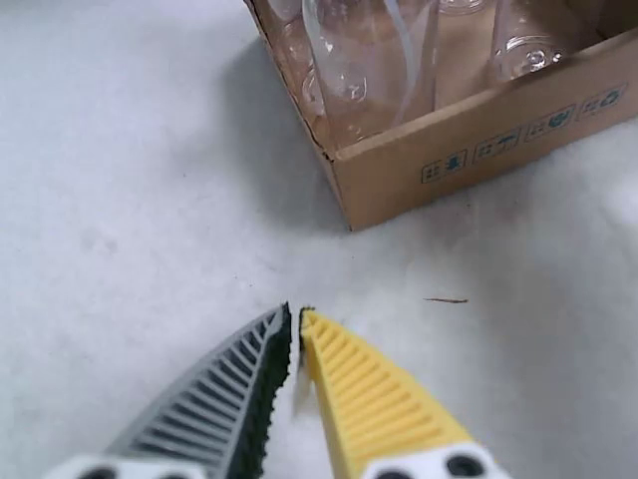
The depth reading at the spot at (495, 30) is 23.1 centimetres.
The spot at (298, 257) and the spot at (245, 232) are 3.0 centimetres apart.
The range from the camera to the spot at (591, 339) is 15.7 centimetres.
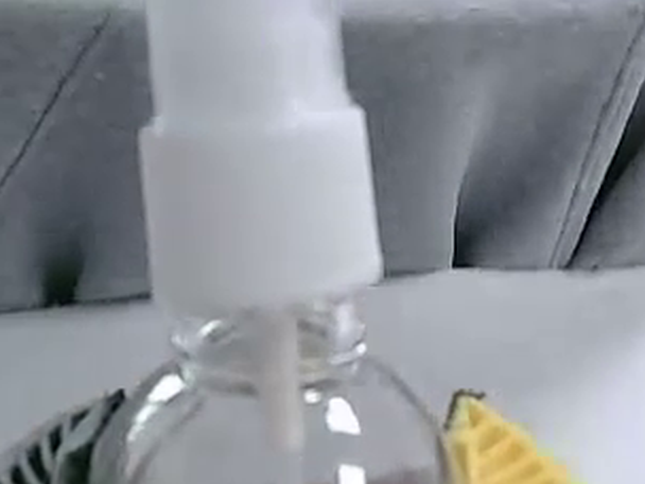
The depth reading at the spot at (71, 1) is 35.5 centimetres.
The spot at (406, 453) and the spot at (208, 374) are 2.3 centimetres apart.
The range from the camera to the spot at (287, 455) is 9.8 centimetres.
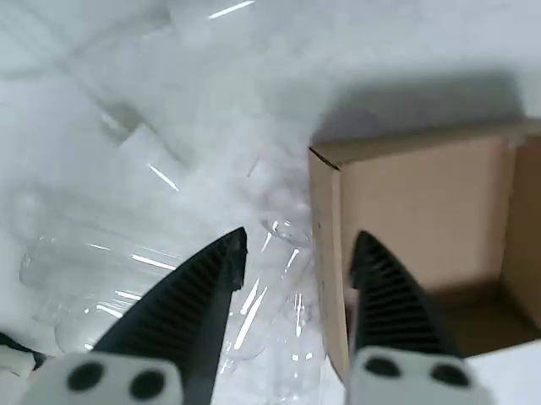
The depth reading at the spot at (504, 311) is 30.0 centimetres.
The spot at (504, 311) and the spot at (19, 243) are 35.0 centimetres apart.
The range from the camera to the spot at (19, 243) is 23.9 centimetres.
